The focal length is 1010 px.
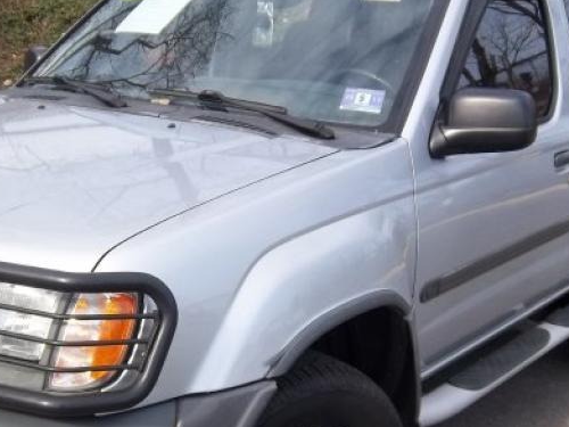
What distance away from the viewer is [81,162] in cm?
276

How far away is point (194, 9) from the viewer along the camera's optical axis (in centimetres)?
378

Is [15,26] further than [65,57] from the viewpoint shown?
Yes

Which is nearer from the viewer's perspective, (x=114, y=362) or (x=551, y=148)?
(x=114, y=362)

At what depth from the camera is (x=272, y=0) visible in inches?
145

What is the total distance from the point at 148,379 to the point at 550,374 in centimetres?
341

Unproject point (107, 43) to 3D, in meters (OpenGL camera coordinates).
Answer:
(-0.68, 0.65, -3.91)

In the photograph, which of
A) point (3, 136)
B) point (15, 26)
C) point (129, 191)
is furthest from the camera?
point (15, 26)

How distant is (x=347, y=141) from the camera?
10.1ft

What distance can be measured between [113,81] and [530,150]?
153 cm

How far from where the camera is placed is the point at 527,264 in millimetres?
3928

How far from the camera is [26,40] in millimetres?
11046

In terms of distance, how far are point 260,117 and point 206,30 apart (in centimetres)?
62

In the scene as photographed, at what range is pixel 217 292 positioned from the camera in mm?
2364

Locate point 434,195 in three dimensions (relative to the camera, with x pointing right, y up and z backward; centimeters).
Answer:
(46, 5, -319)

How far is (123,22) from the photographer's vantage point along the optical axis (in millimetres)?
3944

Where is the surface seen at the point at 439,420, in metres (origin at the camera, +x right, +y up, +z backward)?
(0.51, -0.68, -3.33)

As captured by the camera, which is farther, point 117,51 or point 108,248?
point 117,51

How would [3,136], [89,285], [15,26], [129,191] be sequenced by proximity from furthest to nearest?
[15,26] → [3,136] → [129,191] → [89,285]

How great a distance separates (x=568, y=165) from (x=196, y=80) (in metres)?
1.52

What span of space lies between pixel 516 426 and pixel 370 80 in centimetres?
190

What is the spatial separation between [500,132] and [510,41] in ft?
2.75

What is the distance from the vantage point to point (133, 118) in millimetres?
3243
